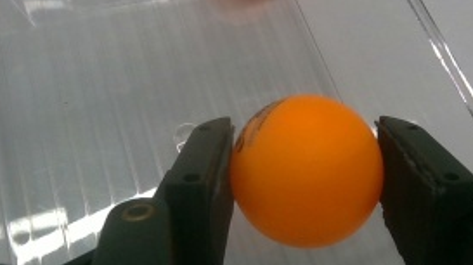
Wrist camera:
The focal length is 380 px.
Input: I'm wondering whether the orange ball at 305,161 is less wide than 3 inches. Yes or no?
Output: yes
